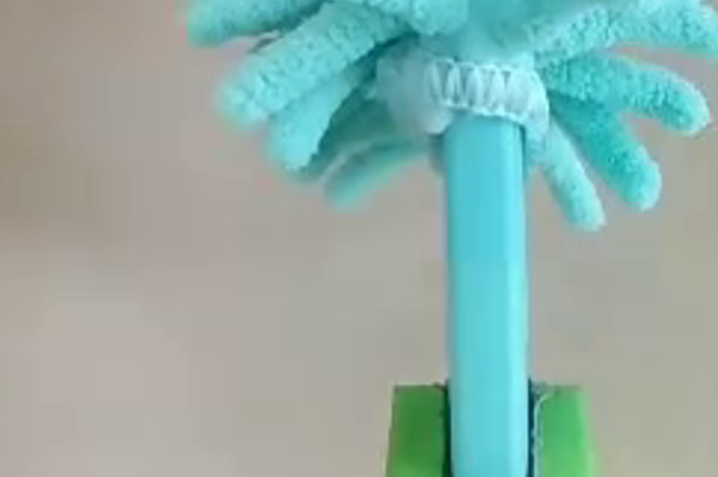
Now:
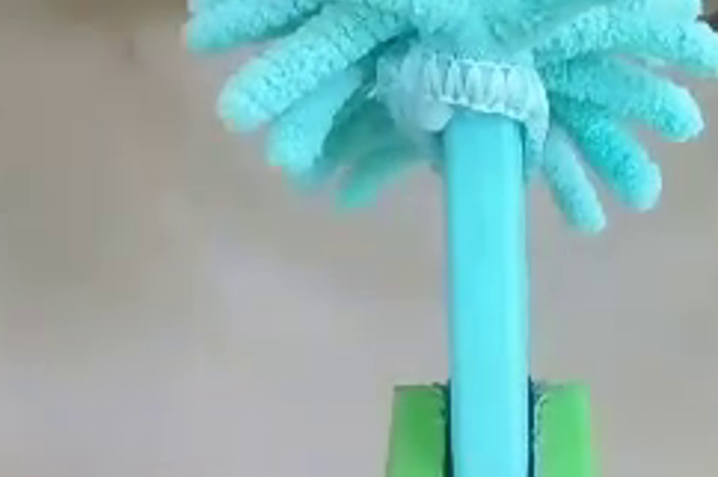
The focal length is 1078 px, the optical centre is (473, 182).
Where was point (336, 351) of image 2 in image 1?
[89, 342]
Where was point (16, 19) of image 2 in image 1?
out of view
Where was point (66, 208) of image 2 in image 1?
out of view
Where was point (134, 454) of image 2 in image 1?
out of view
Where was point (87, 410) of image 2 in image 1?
out of view
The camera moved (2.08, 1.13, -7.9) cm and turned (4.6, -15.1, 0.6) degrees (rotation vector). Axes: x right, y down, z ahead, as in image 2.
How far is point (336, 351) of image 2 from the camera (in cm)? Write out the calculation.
Match in image 1: (89, 342)
Lens distortion: too large to triangulate
Depth by eye ≈ 40.7 cm
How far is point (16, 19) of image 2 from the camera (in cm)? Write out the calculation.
Match in image 1: out of view, so can't triangulate
Depth by eye ≈ 37.7 cm
